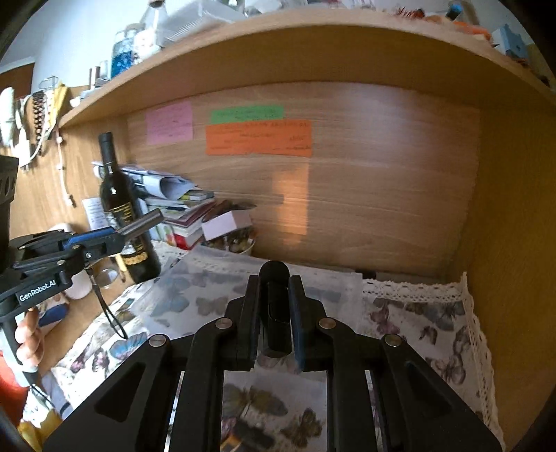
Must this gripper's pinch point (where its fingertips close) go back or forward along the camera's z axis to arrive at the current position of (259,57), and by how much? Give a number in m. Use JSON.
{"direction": "forward", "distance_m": 0.032}

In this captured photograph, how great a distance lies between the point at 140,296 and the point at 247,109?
14.94 inches

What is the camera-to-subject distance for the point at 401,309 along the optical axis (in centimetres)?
27.8

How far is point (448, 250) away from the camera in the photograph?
315mm

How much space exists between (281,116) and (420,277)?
38.3cm

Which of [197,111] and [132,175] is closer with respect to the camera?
[132,175]

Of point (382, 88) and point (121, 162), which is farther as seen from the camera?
point (121, 162)

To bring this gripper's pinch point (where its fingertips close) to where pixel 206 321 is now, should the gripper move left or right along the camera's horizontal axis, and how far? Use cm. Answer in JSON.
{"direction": "left", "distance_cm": 9.7}

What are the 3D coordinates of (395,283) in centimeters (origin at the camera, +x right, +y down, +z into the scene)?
(20.9, 9.0, 31.5)

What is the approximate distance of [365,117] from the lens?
0.279 metres

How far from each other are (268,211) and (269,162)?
96 mm

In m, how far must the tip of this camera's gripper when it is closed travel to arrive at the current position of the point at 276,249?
0.313

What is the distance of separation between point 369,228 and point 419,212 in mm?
101

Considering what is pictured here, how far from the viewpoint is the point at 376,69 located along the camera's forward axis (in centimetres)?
17.2

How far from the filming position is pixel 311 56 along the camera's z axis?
0.158 metres

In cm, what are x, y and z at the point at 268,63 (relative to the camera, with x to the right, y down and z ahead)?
(-0.4, -18.4, 18.4)

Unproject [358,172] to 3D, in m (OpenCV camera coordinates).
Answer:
(0.141, -0.096, 0.326)

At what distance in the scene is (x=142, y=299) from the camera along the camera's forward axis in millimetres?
312

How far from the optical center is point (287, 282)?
0.418 ft

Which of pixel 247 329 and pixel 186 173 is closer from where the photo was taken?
pixel 247 329

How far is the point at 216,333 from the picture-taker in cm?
7.1

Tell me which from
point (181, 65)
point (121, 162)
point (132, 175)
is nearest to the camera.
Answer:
point (181, 65)

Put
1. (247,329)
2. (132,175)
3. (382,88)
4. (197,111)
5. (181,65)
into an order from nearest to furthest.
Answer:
1. (247,329)
2. (181,65)
3. (382,88)
4. (132,175)
5. (197,111)

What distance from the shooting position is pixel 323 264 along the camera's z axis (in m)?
0.423

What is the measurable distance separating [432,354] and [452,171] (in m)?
0.288

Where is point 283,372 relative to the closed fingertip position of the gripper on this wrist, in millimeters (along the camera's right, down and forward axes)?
(11, 130, 85)

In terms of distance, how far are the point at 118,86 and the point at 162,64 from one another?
0.075 metres
